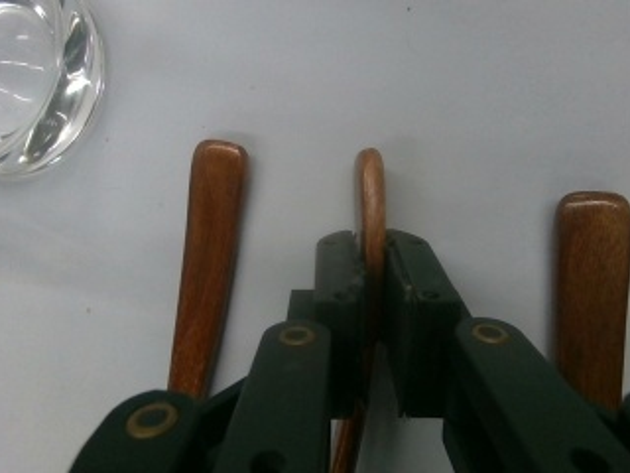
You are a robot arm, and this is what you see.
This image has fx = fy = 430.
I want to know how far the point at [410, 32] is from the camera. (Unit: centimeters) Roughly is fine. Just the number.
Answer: 11
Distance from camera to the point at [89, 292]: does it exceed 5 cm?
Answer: yes
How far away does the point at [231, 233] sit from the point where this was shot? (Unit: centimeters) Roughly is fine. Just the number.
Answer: 12
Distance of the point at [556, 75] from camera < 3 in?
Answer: no
